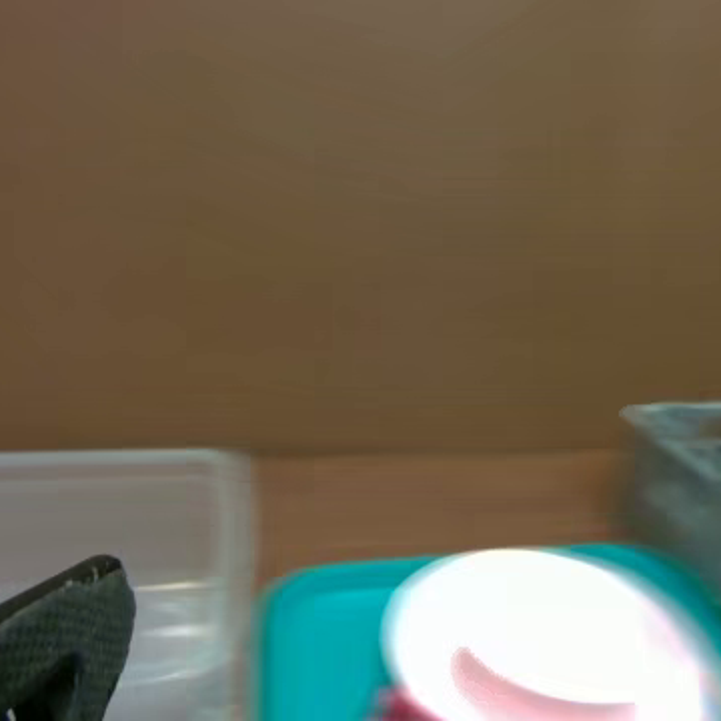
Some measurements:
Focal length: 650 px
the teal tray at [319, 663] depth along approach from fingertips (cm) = 19.4
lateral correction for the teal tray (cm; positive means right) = -7.4
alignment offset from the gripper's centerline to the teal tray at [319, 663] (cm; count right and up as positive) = [-7.4, -25.6]
